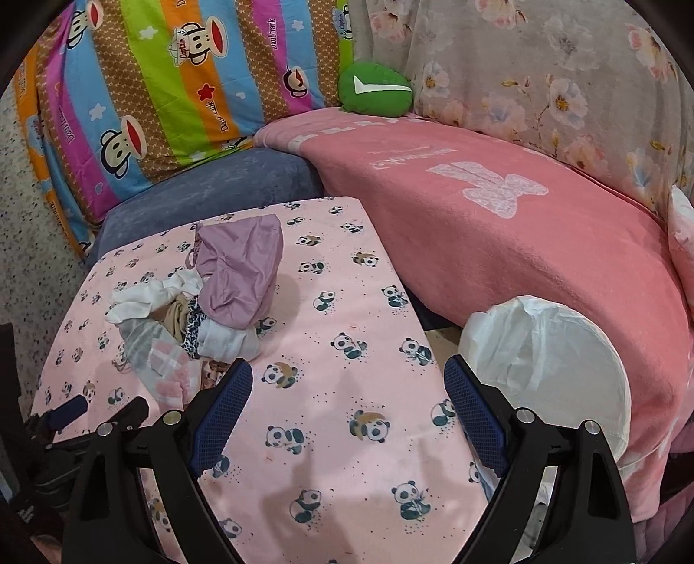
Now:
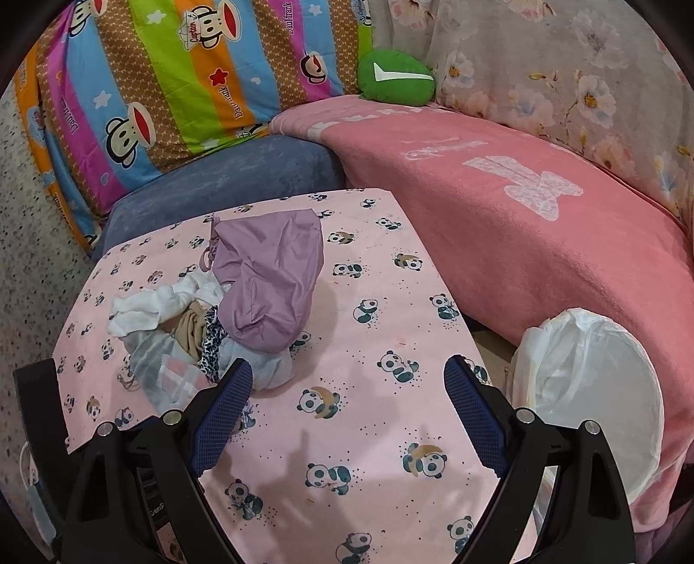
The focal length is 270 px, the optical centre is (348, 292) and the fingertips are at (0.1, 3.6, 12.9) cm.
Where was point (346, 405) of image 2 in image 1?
[302, 377]
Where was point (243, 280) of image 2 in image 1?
[218, 271]
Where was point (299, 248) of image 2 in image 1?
[262, 245]
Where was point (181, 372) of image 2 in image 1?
[167, 352]
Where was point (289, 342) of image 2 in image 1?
[254, 320]
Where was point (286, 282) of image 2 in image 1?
[250, 271]
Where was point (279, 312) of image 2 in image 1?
[245, 295]
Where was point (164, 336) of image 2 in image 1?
[154, 323]
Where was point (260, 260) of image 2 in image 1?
[231, 255]
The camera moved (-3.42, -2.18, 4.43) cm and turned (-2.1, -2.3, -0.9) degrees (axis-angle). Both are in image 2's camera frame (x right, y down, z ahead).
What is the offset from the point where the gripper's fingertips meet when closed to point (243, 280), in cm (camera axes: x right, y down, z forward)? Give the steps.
Match in image 1: (218, 271)
Lens distortion: too large to triangulate
Depth ≈ 20.0 cm
Right of the camera ≈ -8.2 cm
Down from the camera ≈ -0.9 cm
From the fingertips = (right, down, depth) − fingertips = (-8.2, -0.9, 20.0) − (0.1, 3.6, 12.9) = (-8.3, -4.5, 7.1) cm
Would the fingertips close on that exact spot? no
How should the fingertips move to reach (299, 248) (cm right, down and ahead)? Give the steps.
Match in image 1: (262, 245)
Lens distortion: too large to triangulate
Depth ≈ 20.8 cm
Right of the camera = (x − centre x) × depth ÷ focal length = (299 − 348) × 20.8 ÷ 270 = -3.8 cm
Down from the camera = (y − centre y) × depth ÷ focal length = (248 − 292) × 20.8 ÷ 270 = -3.4 cm
From the fingertips = (right, down, depth) − fingertips = (-3.8, -3.4, 20.8) − (0.1, 3.6, 12.9) = (-3.9, -7.0, 7.9) cm
Would the fingertips close on that exact spot? no
